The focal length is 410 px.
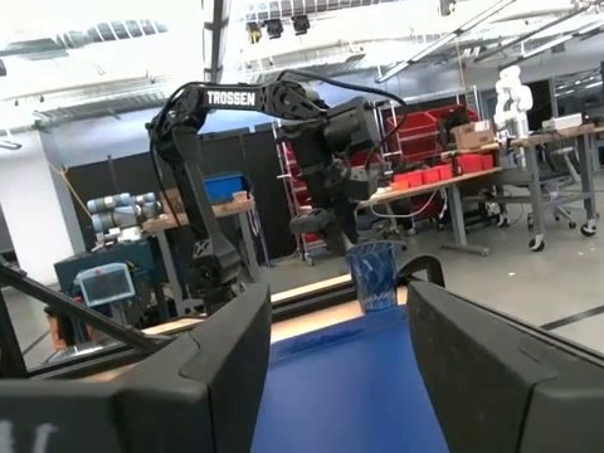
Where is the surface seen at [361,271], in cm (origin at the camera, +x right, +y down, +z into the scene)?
(10.1, 7.6, 68.9)

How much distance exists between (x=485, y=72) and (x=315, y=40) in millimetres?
2284

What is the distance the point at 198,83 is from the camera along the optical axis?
2.191 feet

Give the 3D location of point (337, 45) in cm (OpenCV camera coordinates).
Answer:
(43.1, -218.4, 491.9)

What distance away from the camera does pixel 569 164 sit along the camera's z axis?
367.2cm

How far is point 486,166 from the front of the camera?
361.6 centimetres

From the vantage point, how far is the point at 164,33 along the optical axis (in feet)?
12.641

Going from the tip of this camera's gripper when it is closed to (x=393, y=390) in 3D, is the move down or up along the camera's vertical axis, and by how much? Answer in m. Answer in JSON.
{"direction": "down", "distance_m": 0.168}

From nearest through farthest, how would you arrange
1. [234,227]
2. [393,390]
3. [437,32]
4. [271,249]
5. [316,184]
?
[393,390]
[316,184]
[234,227]
[271,249]
[437,32]

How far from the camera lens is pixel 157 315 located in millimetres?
2813

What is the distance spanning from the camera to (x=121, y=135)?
4.674 m

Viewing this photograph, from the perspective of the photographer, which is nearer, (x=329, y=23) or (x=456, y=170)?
(x=456, y=170)

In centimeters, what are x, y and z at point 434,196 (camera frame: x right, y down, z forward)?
(134.3, -29.9, 413.2)

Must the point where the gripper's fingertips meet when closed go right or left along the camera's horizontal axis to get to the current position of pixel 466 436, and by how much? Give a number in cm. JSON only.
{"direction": "right", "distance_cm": 2.1}

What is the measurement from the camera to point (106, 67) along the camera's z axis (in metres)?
4.064

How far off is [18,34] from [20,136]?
140.8 centimetres

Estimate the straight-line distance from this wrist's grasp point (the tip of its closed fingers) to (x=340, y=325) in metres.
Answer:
0.554

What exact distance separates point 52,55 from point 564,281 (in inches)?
180.60

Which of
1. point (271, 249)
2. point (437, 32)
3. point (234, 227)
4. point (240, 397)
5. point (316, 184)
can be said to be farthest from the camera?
point (437, 32)

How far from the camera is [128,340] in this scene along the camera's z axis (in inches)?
27.79

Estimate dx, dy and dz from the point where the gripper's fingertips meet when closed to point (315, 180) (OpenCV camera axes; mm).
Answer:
(10, -89, 513)

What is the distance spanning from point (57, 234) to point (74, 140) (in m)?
1.091

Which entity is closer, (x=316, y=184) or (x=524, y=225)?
(x=316, y=184)

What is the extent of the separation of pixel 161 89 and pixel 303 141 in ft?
14.943

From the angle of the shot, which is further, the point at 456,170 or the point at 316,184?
the point at 456,170

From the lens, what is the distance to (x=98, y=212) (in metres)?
2.401

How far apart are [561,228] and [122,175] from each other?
4.124 m
